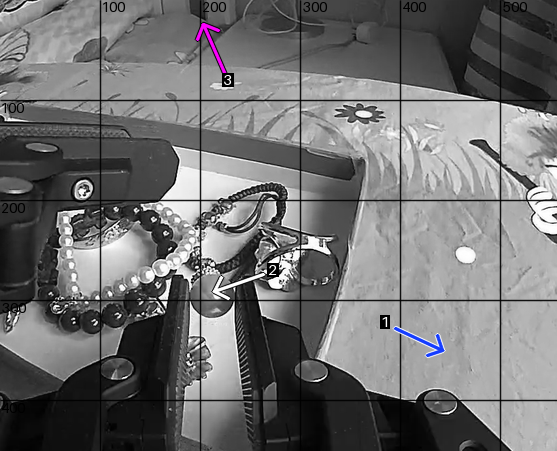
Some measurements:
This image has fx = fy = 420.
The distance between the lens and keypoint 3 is 94.2 cm.
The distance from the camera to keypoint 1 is 18.3 cm.
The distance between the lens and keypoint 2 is 12.1 cm.
